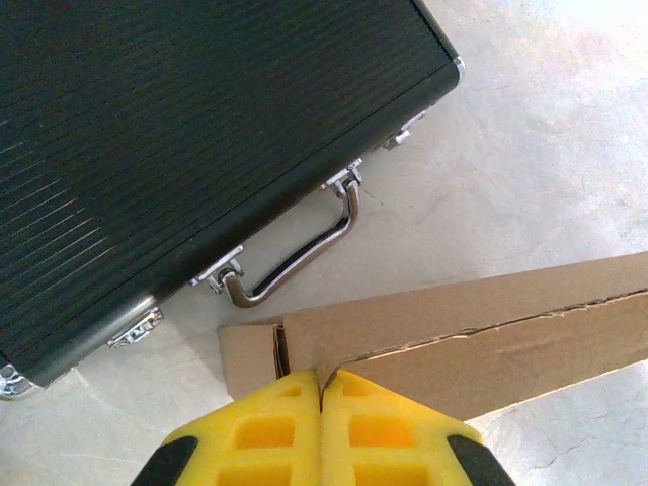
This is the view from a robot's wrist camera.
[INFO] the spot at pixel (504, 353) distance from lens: 4.7 inches.
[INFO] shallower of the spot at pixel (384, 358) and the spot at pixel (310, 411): The spot at pixel (310, 411).
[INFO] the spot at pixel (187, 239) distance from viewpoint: 6.9 inches.
